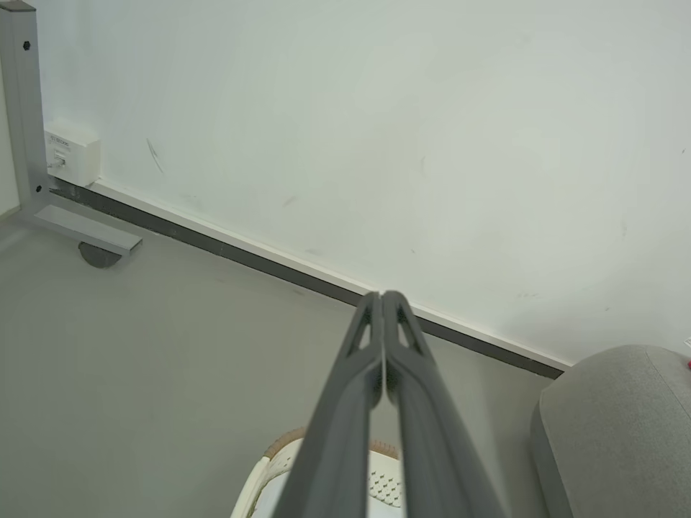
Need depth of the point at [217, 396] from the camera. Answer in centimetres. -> Approximately 57.5 centimetres.
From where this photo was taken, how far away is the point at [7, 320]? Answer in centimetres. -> Approximately 54.1 centimetres.
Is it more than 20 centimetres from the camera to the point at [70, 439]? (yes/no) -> Yes.
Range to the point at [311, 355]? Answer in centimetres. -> Approximately 70.3 centimetres.
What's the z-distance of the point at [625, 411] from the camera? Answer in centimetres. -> Approximately 48.3 centimetres.
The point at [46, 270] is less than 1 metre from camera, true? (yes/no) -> Yes.
